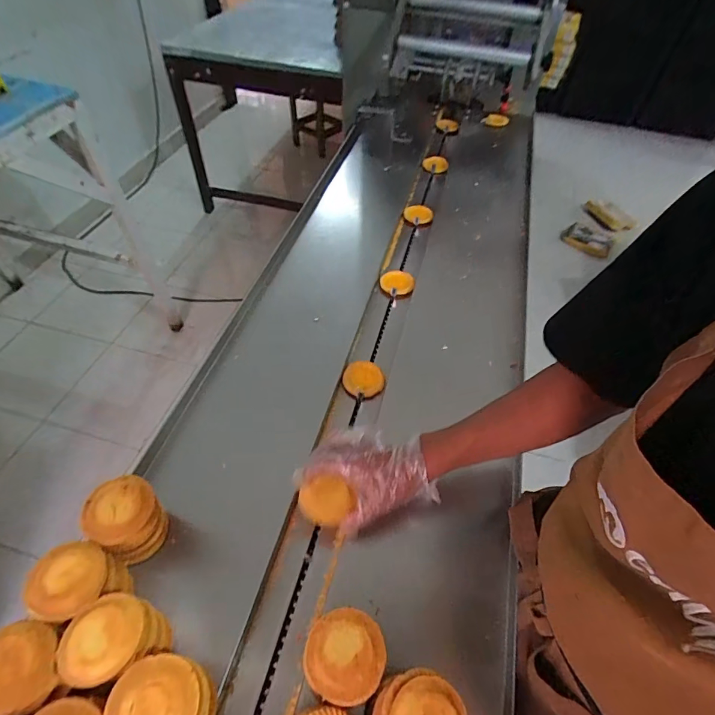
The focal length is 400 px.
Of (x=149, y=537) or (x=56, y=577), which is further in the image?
(x=149, y=537)

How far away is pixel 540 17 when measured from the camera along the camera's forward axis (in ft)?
4.014

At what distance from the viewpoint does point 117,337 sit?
1642 millimetres

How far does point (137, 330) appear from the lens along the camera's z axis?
171.2 centimetres

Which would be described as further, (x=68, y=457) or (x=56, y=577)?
(x=68, y=457)

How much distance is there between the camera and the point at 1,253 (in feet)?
5.531

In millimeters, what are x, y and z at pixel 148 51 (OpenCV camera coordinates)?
(-980, -1432, 2002)

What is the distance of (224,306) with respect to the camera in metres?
1.929

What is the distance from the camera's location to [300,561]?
51.4cm

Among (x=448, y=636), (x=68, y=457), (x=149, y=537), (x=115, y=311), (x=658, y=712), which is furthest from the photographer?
(x=115, y=311)

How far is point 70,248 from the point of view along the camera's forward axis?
1.444m

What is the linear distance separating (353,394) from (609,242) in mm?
2217

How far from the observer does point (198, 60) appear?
154.9cm

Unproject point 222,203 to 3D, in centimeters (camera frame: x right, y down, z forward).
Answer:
(-70.2, -79.7, 216.6)

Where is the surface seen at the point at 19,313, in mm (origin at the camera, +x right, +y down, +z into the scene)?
(-1454, -184, 1777)

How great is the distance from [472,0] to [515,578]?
1.338 m

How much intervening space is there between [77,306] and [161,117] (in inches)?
48.02

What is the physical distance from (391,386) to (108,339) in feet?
4.866

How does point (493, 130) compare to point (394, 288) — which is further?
point (493, 130)

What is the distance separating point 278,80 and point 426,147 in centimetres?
61.4

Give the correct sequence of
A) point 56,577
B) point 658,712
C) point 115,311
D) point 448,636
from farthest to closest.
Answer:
point 115,311, point 448,636, point 56,577, point 658,712

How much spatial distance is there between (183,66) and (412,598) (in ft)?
6.371

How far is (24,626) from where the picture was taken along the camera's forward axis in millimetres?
367
